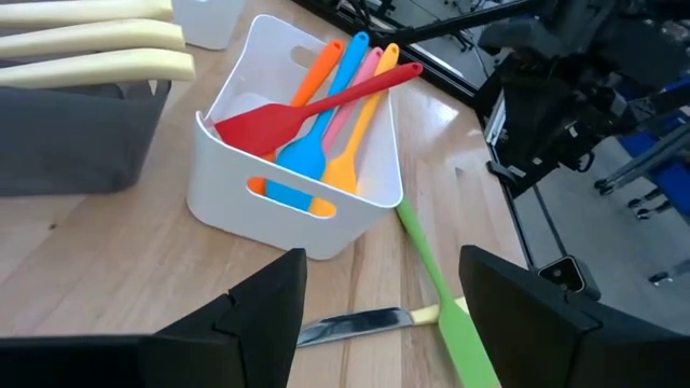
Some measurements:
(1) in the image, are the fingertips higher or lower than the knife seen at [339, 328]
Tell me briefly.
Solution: In the image, the fingertips appear higher than the knife seen at [339, 328].
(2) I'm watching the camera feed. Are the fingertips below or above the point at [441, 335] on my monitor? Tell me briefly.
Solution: In the picture, the fingertips are above the point at [441, 335].
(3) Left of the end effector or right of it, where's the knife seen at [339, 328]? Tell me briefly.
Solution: Left, judging by the image.
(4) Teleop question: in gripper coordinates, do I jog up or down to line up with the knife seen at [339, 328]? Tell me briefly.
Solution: You'd move down.
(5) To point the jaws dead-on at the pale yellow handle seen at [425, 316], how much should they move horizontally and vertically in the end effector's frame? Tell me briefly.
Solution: You'd move 5.2cm right and 13.1cm down.
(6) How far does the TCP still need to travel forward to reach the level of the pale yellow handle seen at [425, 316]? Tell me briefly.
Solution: The pale yellow handle seen at [425, 316] is 13.6cm ahead.
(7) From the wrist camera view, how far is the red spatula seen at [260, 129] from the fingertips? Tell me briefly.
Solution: The gap is 19.7cm.
